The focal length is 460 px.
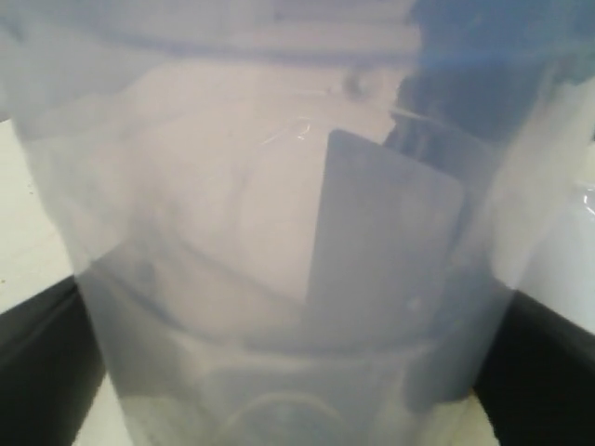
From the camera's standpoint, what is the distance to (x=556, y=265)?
23.7 centimetres

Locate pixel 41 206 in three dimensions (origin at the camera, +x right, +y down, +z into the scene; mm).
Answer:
(-157, 3, 285)

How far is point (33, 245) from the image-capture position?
25.2 cm

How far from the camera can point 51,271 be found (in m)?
0.234

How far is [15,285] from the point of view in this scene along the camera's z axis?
22.6cm

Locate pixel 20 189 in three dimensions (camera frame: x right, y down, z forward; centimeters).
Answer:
(-17.9, -0.9, 30.2)

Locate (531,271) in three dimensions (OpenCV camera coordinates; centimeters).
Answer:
(11.9, 3.5, 23.4)

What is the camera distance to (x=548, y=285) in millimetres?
225

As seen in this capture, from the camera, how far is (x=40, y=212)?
0.280 m

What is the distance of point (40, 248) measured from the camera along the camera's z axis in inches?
9.85

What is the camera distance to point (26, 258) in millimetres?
243

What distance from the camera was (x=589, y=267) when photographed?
237mm
